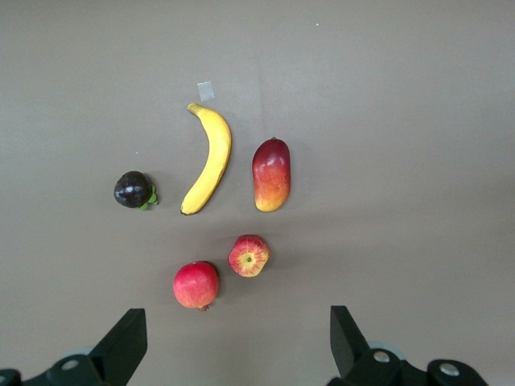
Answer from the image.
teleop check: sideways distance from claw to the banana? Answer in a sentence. The sideways correction needed to align the end effector with the banana is 64 millimetres left.
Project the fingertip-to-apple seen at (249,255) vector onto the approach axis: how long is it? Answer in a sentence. Moving straight along its axis, the tool tip reaches the level of the apple seen at (249,255) after 346 millimetres.
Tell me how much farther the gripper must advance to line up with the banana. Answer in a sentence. The gripper's remaining advance to be level with the banana is 364 millimetres.
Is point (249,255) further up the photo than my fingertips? Yes.
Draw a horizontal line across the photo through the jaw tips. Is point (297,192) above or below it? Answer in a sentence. In the photo, point (297,192) is above the jaw tips.
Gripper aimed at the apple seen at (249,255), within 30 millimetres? no
